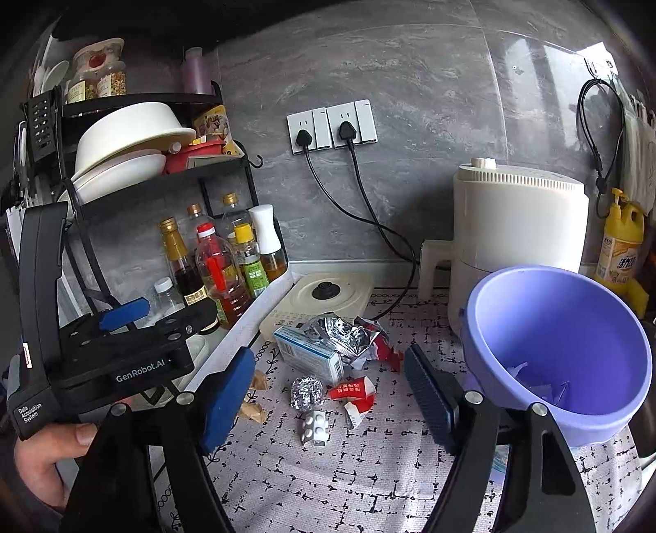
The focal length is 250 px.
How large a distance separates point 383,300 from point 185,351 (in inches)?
16.95

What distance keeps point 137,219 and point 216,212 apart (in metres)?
0.23

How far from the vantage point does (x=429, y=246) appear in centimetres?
38.3

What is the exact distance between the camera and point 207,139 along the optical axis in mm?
378

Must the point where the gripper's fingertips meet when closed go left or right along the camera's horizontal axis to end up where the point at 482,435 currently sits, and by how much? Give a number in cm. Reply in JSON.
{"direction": "right", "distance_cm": 4.4}

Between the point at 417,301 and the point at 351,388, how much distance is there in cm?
24.6

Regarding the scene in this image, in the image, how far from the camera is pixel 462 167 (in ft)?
0.89

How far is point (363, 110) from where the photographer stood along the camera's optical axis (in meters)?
0.39

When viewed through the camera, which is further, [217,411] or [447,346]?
[447,346]

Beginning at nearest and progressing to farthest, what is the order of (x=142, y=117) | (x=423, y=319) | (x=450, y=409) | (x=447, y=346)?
(x=450, y=409) → (x=142, y=117) → (x=447, y=346) → (x=423, y=319)

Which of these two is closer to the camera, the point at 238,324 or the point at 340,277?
the point at 238,324

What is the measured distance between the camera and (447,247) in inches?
14.58

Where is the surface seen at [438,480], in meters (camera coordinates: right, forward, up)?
(0.114, 0.180, -0.205)

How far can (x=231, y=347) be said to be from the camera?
0.41 metres

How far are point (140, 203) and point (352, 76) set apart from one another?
506 mm

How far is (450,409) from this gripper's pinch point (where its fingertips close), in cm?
7.3

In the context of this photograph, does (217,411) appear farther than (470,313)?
No

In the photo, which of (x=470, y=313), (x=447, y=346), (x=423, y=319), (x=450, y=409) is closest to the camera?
(x=450, y=409)

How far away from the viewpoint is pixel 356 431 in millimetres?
261

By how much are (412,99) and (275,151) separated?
30.5cm

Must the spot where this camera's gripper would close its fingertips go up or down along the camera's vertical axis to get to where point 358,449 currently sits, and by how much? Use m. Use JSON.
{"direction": "down", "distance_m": 0.154}

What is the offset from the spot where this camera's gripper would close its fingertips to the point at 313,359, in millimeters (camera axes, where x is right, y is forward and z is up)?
(-20, 190, -66)

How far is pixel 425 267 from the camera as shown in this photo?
40.1 centimetres

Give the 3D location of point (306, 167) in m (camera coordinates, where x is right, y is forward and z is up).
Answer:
(-0.044, 0.491, 0.239)

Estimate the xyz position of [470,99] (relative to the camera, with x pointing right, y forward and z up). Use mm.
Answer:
(263, 319, 336)

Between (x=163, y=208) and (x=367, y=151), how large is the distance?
463 millimetres

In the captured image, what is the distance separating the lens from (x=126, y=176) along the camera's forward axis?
23.0cm
